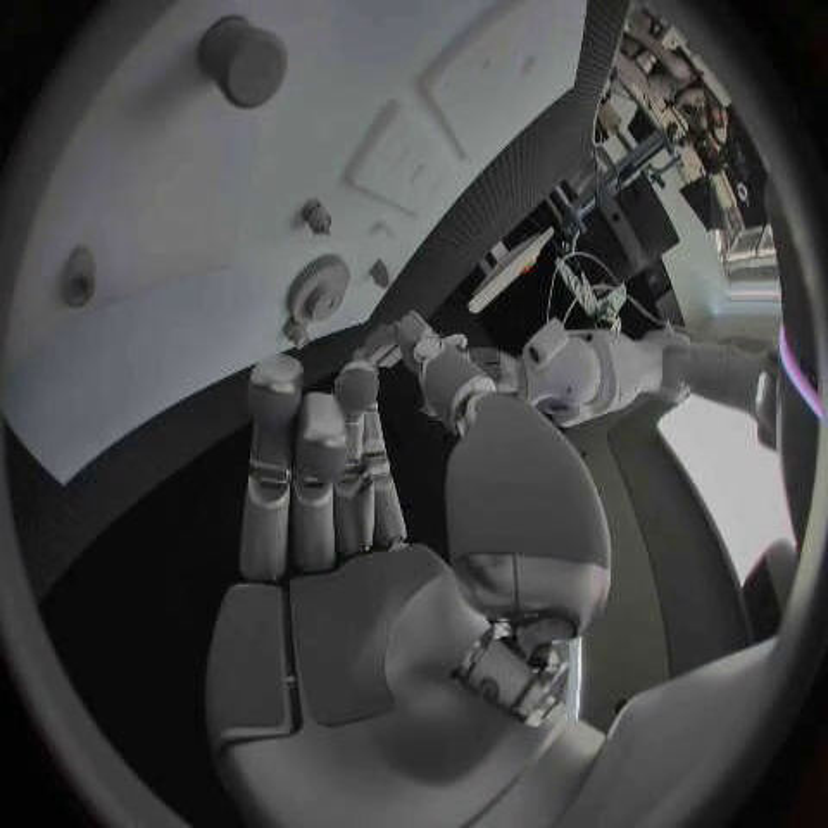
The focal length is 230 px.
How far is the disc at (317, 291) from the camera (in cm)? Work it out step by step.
Real size ≈ 5.3 cm
Endpoints: (302, 321), (334, 258)
Size in pixels = √((334 - 302)² + (321 - 258)²) = 71 px
Depth = focal length · real size / size in pixels = 230 · 5.3 / 71 = 17.2 cm
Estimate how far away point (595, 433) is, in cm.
206.9
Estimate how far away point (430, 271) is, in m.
0.40
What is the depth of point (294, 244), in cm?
13.2
